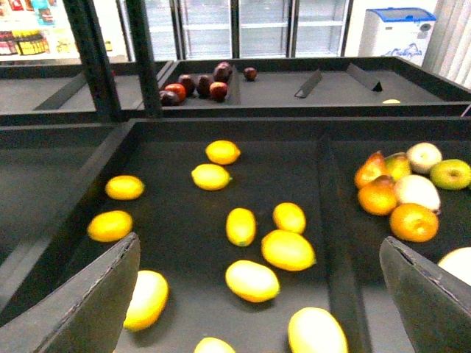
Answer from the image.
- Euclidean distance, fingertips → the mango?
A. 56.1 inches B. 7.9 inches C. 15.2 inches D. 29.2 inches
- C
